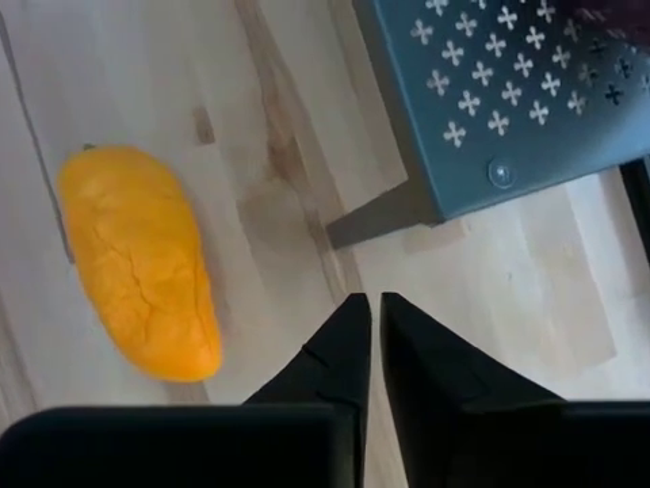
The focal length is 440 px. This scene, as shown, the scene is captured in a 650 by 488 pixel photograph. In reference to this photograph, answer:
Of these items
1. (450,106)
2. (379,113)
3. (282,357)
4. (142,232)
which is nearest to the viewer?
(450,106)

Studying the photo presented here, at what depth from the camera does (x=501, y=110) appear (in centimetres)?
13.4

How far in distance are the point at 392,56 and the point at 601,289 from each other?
10.23 inches

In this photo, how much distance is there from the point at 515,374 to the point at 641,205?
1.043 ft

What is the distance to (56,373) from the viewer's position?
220 mm

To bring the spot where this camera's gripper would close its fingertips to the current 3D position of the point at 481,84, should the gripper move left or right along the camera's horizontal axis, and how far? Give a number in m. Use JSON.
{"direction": "right", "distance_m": 0.033}

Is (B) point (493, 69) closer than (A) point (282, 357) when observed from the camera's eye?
Yes

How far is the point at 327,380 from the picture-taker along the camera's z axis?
65 millimetres

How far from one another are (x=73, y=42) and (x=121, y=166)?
0.09 m

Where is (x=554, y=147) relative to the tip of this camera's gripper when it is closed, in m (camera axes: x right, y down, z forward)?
(0.058, -0.049, 0.028)

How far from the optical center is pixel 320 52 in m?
0.27

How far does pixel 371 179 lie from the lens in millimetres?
267

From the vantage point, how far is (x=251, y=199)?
0.818ft

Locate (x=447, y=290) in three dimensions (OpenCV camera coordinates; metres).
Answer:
(0.076, 0.029, 0.273)

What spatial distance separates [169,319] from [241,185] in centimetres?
8.9

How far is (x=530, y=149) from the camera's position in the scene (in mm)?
135

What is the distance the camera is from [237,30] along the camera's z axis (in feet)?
0.84

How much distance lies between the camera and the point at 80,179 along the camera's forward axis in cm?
19.2

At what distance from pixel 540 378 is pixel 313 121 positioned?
220mm

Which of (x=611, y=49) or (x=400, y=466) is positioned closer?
(x=611, y=49)

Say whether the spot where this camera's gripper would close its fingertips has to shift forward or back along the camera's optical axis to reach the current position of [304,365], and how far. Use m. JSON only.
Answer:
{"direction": "back", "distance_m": 0.039}

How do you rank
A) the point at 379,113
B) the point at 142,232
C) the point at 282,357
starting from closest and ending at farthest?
the point at 142,232
the point at 282,357
the point at 379,113

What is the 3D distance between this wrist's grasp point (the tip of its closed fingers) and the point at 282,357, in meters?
0.15

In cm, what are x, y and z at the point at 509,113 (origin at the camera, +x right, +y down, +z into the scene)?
(5.7, -4.1, 13.5)

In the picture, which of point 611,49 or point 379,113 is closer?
point 611,49

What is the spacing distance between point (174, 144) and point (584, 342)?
11.42 inches

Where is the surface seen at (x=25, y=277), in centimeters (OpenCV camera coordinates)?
(-14.7, 1.6, 22.0)
